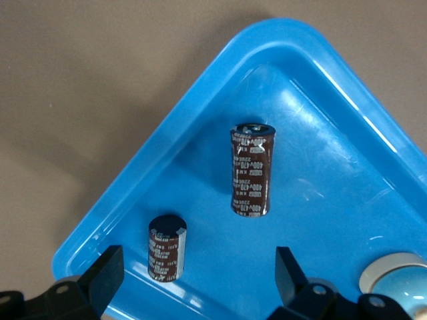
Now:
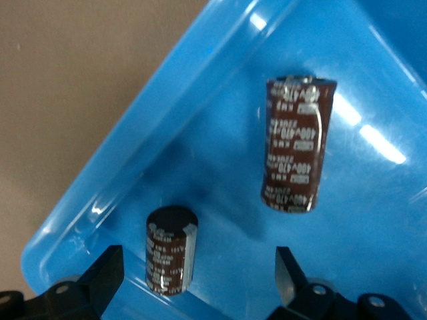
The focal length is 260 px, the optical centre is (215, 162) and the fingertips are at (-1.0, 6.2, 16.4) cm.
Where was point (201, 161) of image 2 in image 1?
[187, 181]
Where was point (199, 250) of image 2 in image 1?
[188, 247]
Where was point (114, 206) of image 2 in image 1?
[121, 217]
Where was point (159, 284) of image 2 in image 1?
[159, 273]
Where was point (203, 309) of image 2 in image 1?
[193, 294]
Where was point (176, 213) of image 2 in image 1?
[170, 220]
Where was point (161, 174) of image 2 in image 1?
[158, 192]
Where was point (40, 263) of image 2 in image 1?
[66, 263]
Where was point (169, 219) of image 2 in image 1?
[165, 225]
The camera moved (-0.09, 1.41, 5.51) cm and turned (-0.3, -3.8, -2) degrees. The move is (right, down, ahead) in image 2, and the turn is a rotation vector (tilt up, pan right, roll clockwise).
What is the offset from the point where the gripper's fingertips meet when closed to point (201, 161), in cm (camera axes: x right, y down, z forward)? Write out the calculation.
In image 1: (187, 181)
Lens distortion: small
With the camera's turn undone = (187, 181) rotated by (0.3, 3.8, 2) degrees = (204, 179)
Shift in y = 179 - 161 = 18 px
Pixels from centre = 179 - 162 = 17 px
Depth = (focal length · move down - pixels from centre · move ahead) / shift = (260 · 1.41 - 17 · 5.51) / 18 = (366.6 - 93.67) / 18 = 272.93 / 18 = 15.2 cm
Right of the camera = (x - centre x) · depth / focal length = (201 - 215) · 15.2 / 260 = -0.8 cm
Down from the camera = (y - centre y) · depth / focal length = (161 - 162) · 15.2 / 260 = -0.1 cm
Offset = (right, down, depth) - fingertips = (-0.8, -0.1, 15.2) - (-1.0, 6.2, 16.4) = (0.2, -6.3, -1.2) cm
Is that point where the fingertips would close? no
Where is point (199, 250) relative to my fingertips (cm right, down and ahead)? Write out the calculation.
In image 1: (188, 247)
Lens distortion: small
With the camera's turn undone = (188, 247) rotated by (0.3, 3.8, 2) degrees = (202, 244)
Shift in y = 244 - 250 = -6 px, too small to triangulate
Estimated depth ≈ 17.5 cm
Right of the camera = (x - centre x) · depth / focal length = (199 - 215) · 17.5 / 260 = -1.1 cm
Down from the camera = (y - centre y) · depth / focal length = (250 - 162) · 17.5 / 260 = 5.9 cm
Offset = (right, down, depth) - fingertips = (-1.1, 5.9, 17.5) - (-1.0, 6.2, 16.4) = (-0.1, -0.3, 1.1) cm
Is that point where the fingertips would close? maybe
